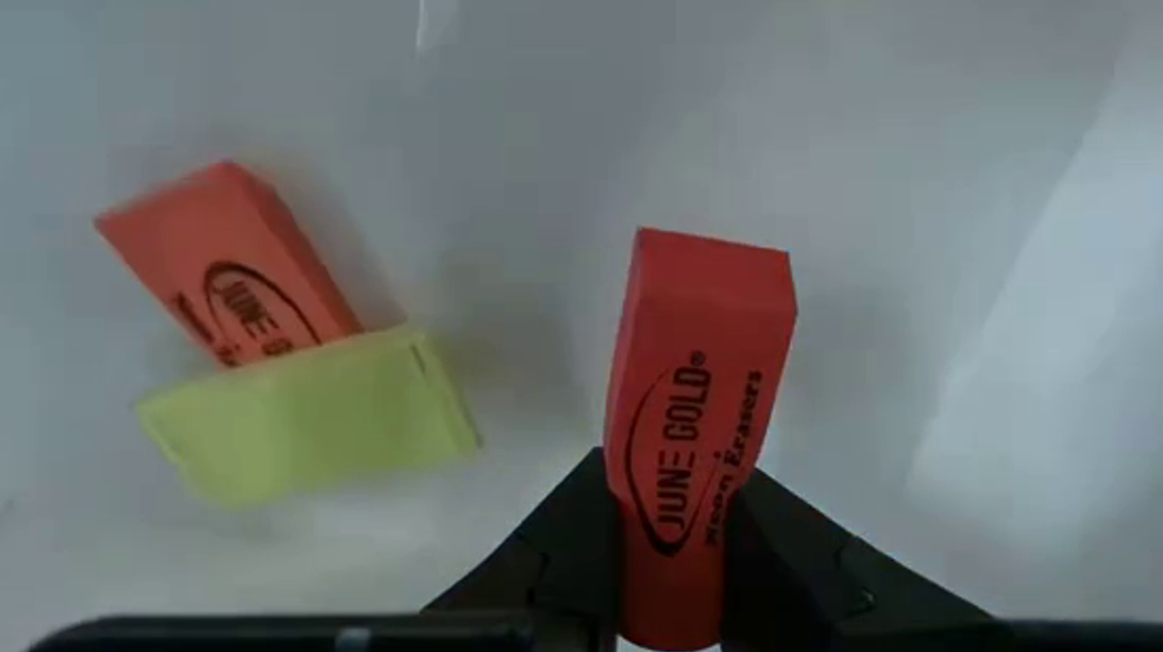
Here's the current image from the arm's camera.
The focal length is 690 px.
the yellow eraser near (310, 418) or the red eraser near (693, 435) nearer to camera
the red eraser
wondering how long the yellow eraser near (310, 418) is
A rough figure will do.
5 cm
